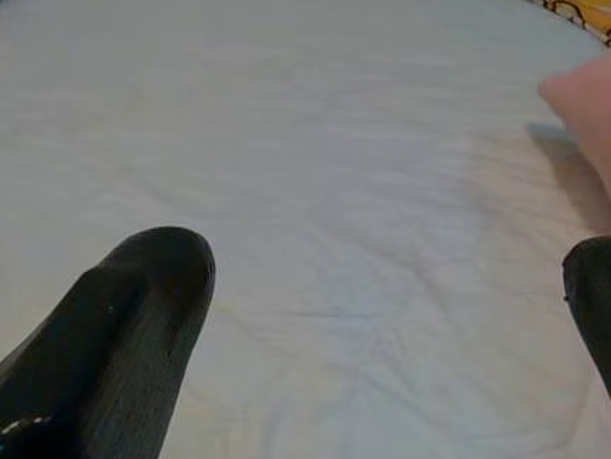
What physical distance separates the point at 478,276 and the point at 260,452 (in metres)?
0.180

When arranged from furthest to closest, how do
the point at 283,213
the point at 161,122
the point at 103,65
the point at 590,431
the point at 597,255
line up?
1. the point at 103,65
2. the point at 161,122
3. the point at 283,213
4. the point at 590,431
5. the point at 597,255

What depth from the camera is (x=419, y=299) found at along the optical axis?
0.351 meters

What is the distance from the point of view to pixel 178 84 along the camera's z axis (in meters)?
0.581

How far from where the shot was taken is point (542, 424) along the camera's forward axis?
287 mm

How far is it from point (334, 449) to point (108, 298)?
0.223m

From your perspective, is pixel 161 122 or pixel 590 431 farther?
pixel 161 122

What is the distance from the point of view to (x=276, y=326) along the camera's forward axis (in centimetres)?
32.8

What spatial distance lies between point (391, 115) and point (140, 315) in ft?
1.625

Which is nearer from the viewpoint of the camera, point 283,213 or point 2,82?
point 283,213

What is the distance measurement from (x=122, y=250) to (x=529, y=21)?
83.0 cm

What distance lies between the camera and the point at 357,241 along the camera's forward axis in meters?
0.392

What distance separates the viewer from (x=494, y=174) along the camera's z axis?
46.6cm

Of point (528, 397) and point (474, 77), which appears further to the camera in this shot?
point (474, 77)

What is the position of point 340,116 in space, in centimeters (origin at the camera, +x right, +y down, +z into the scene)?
(3.3, -10.5, 53.7)

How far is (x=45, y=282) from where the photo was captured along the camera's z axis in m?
0.350

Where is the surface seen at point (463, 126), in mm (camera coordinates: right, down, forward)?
(148, -96, 530)

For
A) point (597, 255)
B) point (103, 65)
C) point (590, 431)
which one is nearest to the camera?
point (597, 255)

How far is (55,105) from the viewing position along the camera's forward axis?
536mm

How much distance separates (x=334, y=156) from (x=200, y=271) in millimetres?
392

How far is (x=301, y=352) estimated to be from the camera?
31.5cm

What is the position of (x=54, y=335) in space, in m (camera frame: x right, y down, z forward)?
(-0.028, 0.012, 0.068)

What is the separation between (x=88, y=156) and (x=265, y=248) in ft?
0.600
